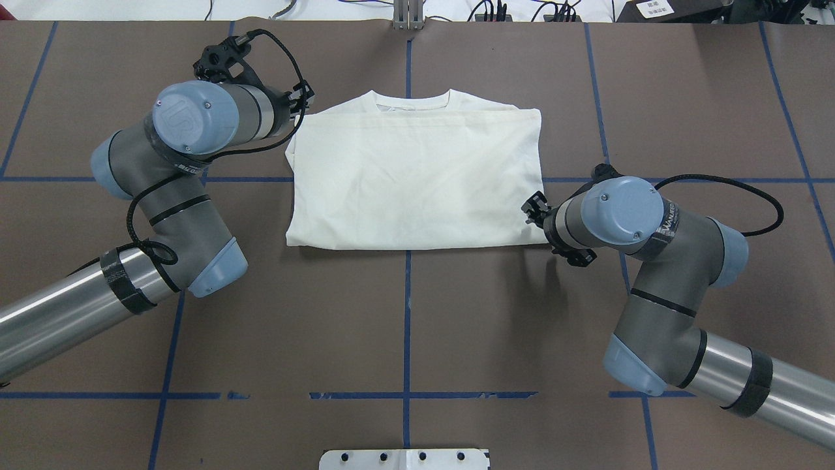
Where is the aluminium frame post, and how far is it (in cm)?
(408, 14), 99.3 cm
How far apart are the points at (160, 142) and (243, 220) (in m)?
0.36
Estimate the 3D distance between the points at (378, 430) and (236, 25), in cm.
91.0
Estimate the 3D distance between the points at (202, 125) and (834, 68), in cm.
129.5
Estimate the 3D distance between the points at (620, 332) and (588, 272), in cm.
29.1
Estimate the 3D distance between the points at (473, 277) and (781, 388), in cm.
45.6
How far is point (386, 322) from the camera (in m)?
0.80
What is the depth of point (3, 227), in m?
0.85
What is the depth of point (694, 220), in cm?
53.0
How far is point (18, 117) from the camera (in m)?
0.93
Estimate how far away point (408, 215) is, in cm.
85.6
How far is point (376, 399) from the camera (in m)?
0.76
